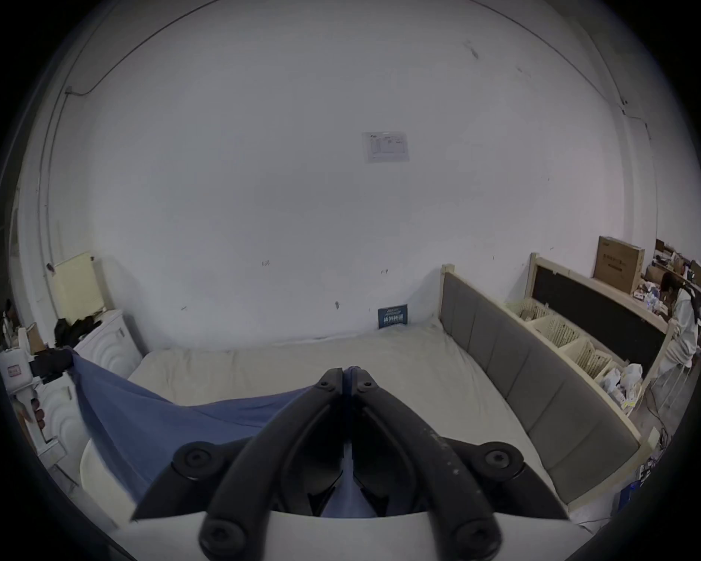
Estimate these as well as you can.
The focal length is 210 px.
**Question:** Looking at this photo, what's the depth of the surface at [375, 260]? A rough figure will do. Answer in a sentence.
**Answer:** The distance from the camera to the surface at [375, 260] is 43 in.

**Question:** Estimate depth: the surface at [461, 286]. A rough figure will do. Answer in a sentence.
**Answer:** Measured from the camera, the surface at [461, 286] is 35 in away.

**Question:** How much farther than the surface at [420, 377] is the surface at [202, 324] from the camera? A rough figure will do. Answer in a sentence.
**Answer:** Relative to the surface at [420, 377], the surface at [202, 324] is further back by 12 in.

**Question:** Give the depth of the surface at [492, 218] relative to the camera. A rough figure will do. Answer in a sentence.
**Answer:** The z-distance from the camera to the surface at [492, 218] is 42 in.

